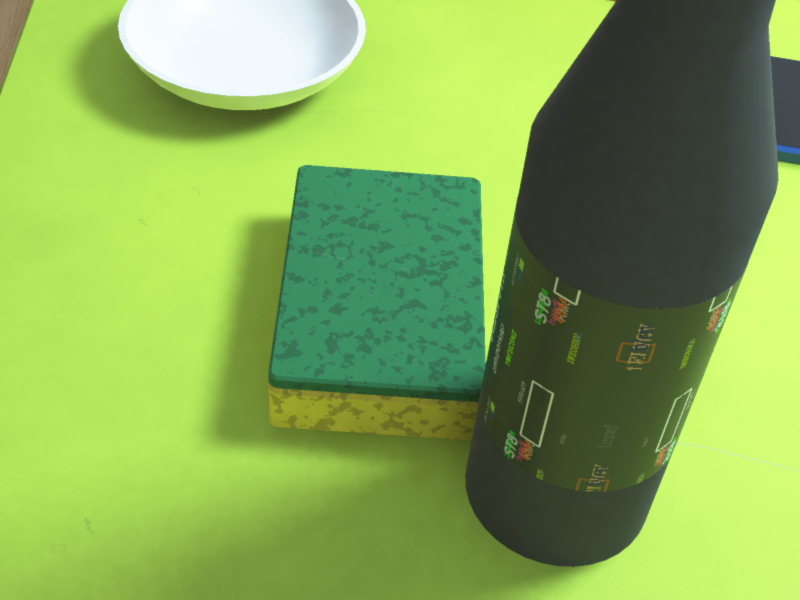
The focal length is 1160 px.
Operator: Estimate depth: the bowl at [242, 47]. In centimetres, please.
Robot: 53.2 cm
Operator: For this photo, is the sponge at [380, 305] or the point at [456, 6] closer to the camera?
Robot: the sponge at [380, 305]
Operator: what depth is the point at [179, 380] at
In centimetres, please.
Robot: 39.8 cm
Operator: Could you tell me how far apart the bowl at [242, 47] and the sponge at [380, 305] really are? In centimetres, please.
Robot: 19.4 cm
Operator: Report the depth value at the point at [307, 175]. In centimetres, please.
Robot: 43.6 cm
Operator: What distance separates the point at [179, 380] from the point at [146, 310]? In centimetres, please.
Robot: 3.6 cm
